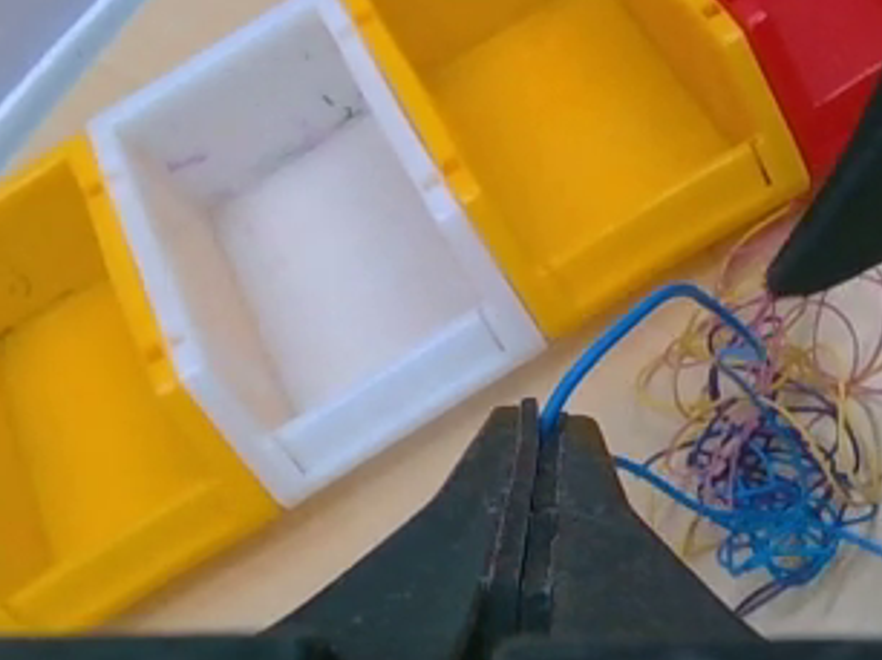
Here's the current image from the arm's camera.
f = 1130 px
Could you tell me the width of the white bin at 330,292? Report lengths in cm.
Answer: About 11.7 centimeters
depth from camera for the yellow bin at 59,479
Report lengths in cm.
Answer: About 49.2 centimeters
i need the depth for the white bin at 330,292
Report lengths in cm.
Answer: About 50.0 centimeters
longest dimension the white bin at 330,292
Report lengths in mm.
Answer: About 180 millimeters
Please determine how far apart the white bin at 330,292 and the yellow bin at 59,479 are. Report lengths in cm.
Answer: About 14.4 centimeters
